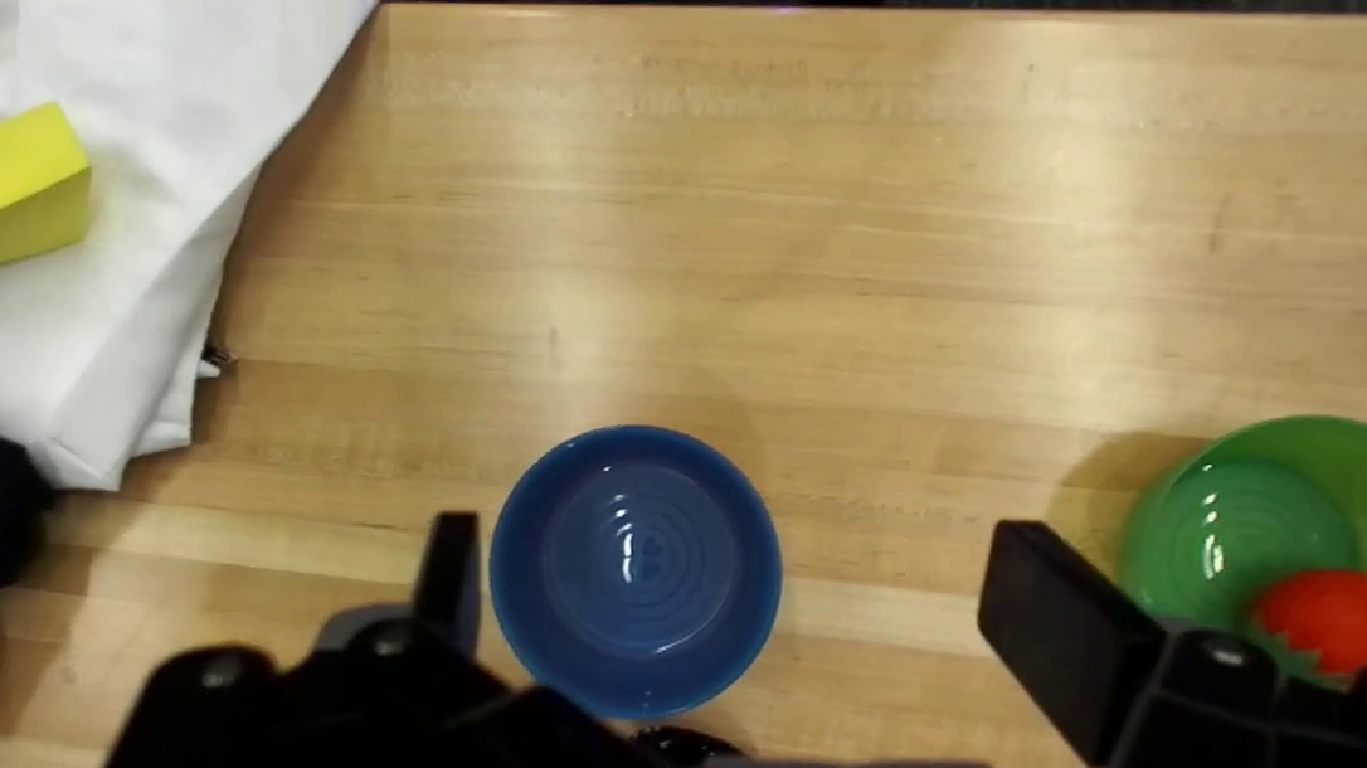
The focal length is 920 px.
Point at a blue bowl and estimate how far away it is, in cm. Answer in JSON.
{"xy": [633, 572], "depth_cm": 42.1}
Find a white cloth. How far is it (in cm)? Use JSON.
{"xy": [103, 227], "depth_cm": 45.7}
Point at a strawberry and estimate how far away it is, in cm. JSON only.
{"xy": [1319, 616], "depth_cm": 35.5}
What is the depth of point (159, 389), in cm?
45.4
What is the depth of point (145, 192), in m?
0.454
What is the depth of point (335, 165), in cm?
46.2
